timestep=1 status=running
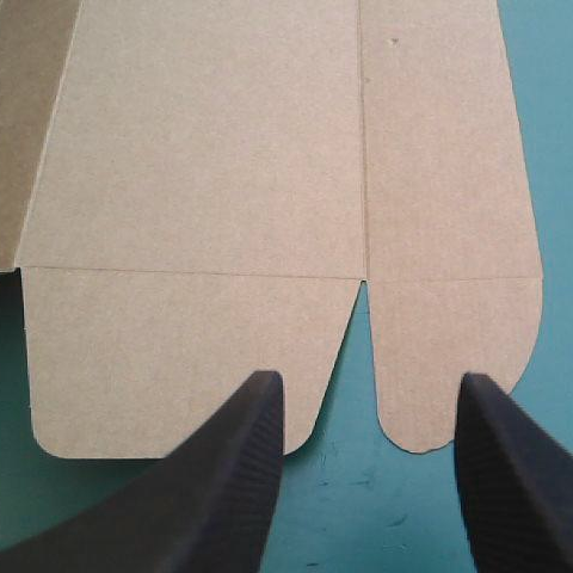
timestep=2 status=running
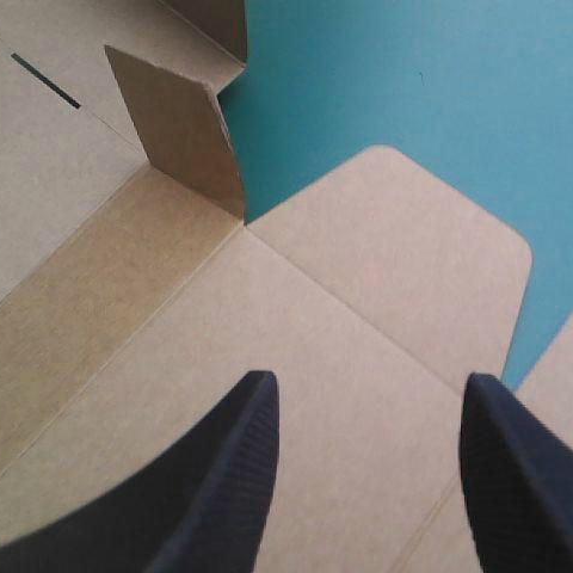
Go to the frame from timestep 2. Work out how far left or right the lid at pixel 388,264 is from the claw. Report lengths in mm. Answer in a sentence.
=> The lateral offset of the lid at pixel 388,264 from the gripper fingertips is 14 mm right.
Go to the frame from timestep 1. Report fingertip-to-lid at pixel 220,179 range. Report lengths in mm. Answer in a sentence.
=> The separation between the fingertips and the lid at pixel 220,179 measures 263 mm.
